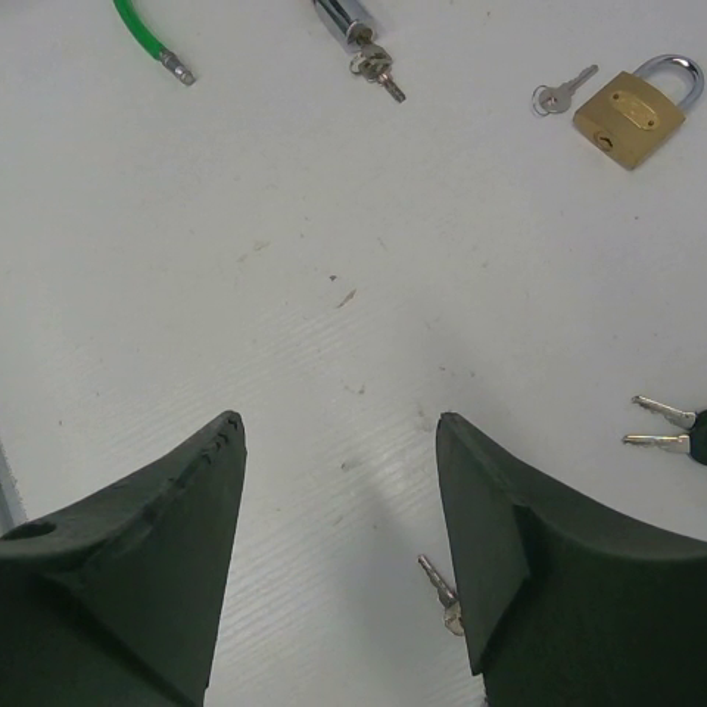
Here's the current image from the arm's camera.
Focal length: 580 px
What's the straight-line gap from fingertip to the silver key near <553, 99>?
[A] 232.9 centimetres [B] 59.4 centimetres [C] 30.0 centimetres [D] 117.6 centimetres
C
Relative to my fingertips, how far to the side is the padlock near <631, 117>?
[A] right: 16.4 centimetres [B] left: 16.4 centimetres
A
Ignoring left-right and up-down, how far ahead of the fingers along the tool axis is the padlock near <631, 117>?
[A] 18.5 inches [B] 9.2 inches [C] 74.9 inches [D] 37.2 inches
B
